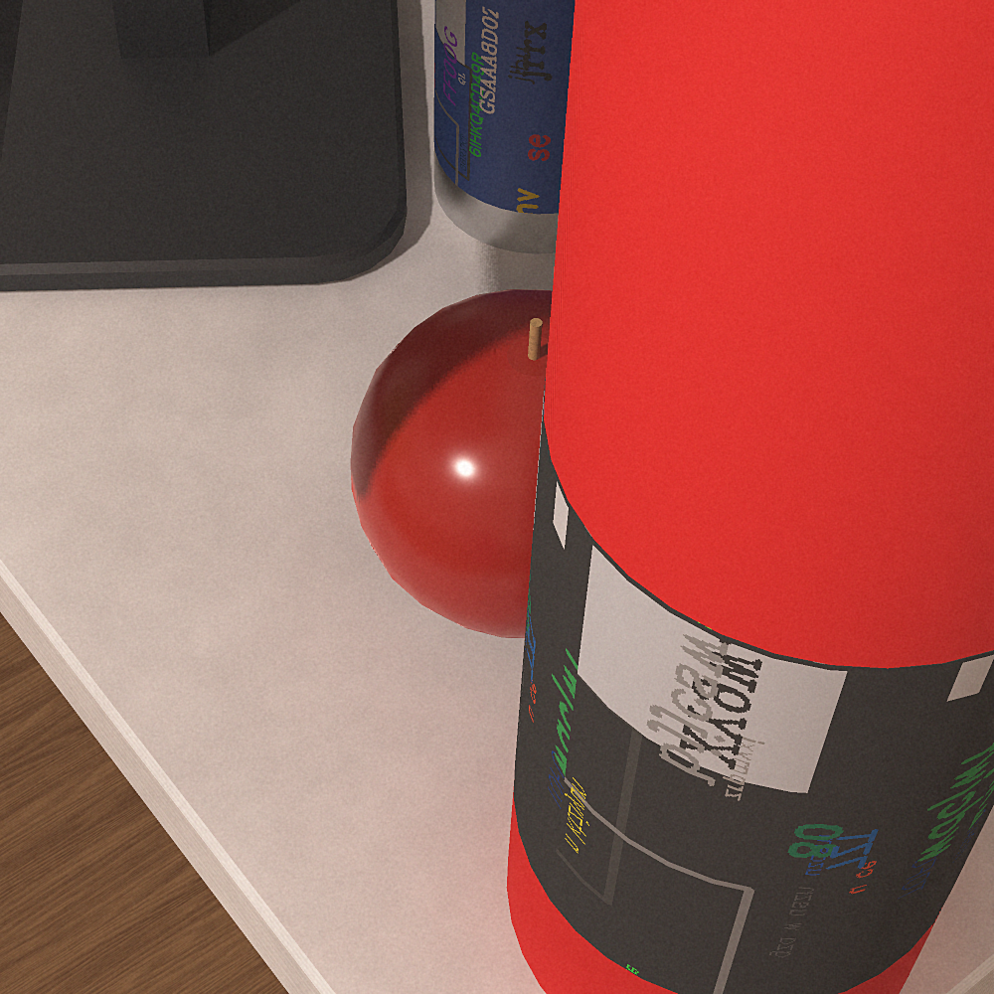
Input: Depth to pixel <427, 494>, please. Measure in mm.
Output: 397 millimetres
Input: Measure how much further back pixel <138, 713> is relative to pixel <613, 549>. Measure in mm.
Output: 163 millimetres
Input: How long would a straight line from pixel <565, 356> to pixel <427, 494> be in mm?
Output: 143 millimetres
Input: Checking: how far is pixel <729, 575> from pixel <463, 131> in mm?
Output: 270 millimetres
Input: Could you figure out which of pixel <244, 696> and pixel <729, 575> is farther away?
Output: Pixel <244, 696>
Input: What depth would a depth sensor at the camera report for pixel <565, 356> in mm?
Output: 257 millimetres
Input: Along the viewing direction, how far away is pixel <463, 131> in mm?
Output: 495 millimetres
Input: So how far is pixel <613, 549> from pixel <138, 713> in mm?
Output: 194 millimetres
